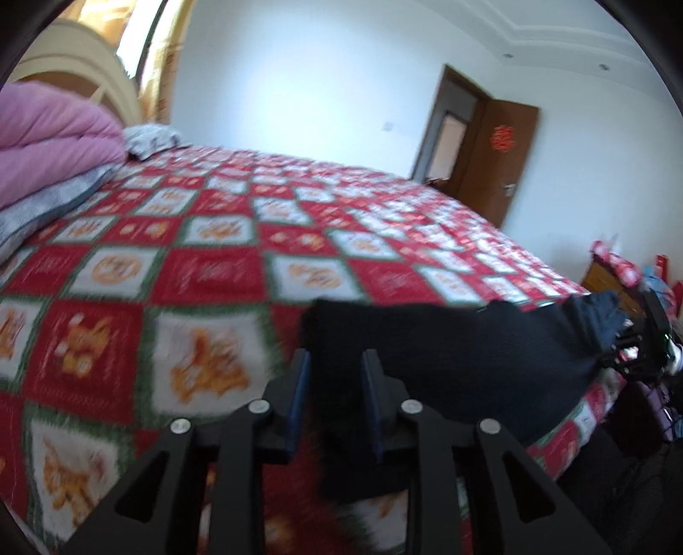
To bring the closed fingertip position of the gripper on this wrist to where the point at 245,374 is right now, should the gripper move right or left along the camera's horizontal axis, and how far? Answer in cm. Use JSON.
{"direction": "left", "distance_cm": 5.2}

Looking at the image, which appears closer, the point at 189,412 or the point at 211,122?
the point at 189,412

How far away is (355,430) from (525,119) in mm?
3269

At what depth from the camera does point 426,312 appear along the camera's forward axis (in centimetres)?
21.0

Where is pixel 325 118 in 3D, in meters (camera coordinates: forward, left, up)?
(1.976, 0.069, 1.551)

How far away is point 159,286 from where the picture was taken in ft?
0.573

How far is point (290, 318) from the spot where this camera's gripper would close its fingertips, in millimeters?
68

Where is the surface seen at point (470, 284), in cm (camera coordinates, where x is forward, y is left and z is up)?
(36.1, -21.0, 1.0)

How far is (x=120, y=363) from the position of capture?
0.375 ft

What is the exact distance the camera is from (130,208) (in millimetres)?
283

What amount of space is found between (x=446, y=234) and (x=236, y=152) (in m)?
0.988

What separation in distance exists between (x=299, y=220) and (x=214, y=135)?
204.6 cm

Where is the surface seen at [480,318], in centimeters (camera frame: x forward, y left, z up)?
(23.0, -14.6, -2.8)

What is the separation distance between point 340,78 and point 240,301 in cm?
248.1

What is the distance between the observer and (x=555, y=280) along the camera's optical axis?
574mm

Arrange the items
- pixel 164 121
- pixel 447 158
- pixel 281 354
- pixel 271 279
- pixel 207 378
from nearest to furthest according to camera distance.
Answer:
pixel 207 378 < pixel 281 354 < pixel 271 279 < pixel 164 121 < pixel 447 158

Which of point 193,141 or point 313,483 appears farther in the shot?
point 193,141

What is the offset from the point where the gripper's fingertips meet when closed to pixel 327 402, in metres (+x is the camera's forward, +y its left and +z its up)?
(0.009, 0.003, -0.029)

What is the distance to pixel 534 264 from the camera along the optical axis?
676 millimetres

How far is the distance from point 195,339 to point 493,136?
3.379 m

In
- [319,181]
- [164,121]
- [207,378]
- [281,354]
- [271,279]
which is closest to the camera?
[207,378]

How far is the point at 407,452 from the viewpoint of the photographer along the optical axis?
64 mm

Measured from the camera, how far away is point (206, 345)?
0.149 meters

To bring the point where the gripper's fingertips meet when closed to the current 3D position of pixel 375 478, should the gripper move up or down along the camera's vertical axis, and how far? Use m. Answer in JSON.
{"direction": "down", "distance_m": 0.067}

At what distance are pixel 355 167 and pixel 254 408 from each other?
169.3 centimetres

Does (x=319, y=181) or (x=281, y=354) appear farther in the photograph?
(x=319, y=181)

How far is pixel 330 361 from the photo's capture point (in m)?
0.159
